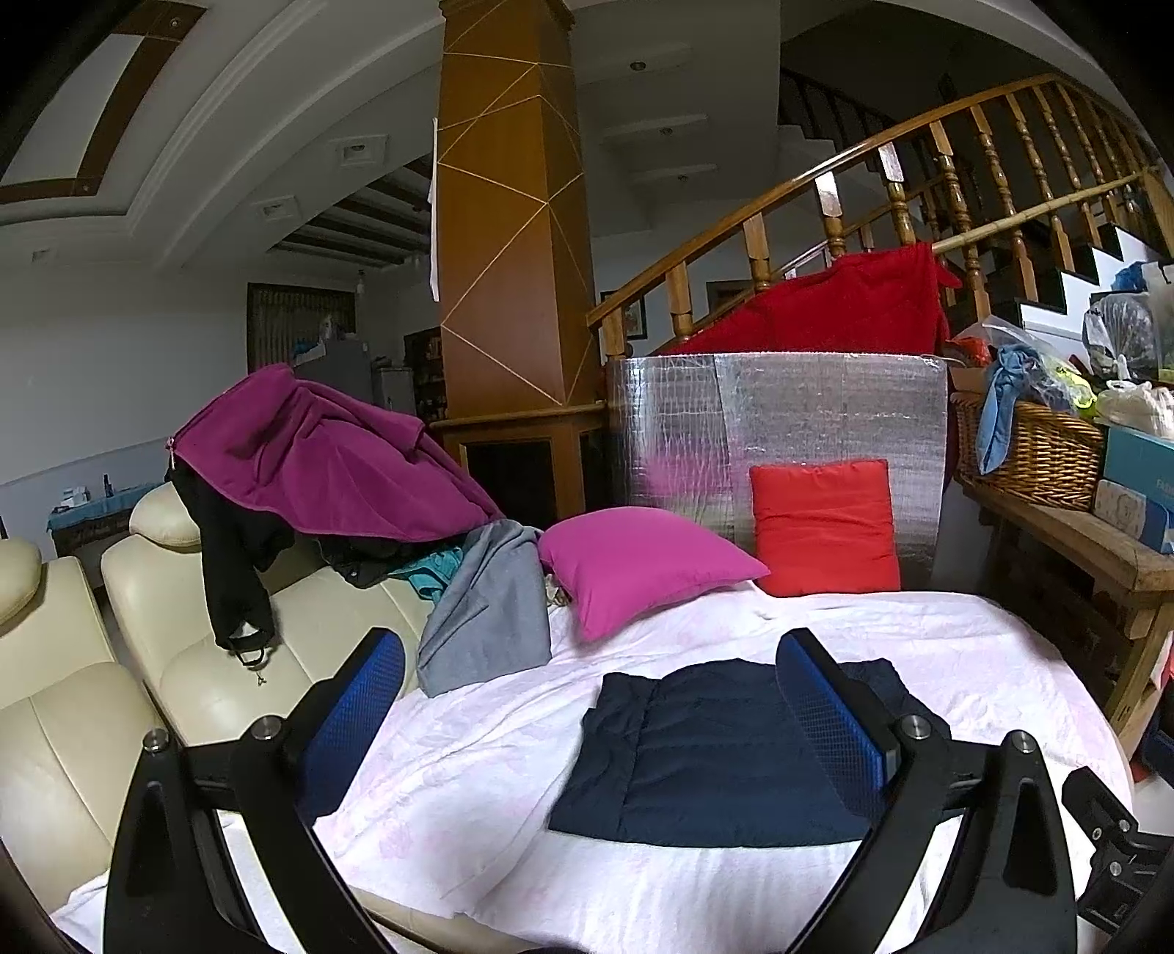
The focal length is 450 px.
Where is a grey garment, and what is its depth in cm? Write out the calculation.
Pixel: (486, 627)
Edges: (431, 613), (546, 597)
Apparent span = √((546 − 431)² + (613 − 597)²) = 116 px
Actual span ≈ 23.5 cm
Distance from the camera = focal length × actual span / apparent span = 450 × 23.5 / 116 = 91.2 cm
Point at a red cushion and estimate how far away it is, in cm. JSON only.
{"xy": [821, 521], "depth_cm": 105.8}
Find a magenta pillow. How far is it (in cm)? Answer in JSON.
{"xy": [621, 561], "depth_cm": 83.6}
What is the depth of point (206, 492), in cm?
53.1
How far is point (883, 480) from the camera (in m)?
1.035
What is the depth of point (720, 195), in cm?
359.8
